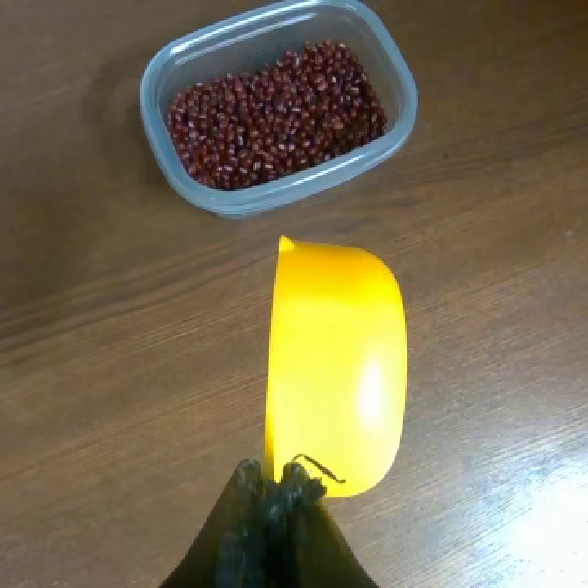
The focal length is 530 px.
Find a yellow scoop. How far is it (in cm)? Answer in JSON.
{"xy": [337, 381], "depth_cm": 9.6}
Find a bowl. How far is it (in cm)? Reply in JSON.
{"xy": [245, 40], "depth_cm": 33.6}
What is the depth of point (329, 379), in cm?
9.6
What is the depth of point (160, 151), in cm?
30.7
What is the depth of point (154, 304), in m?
0.360
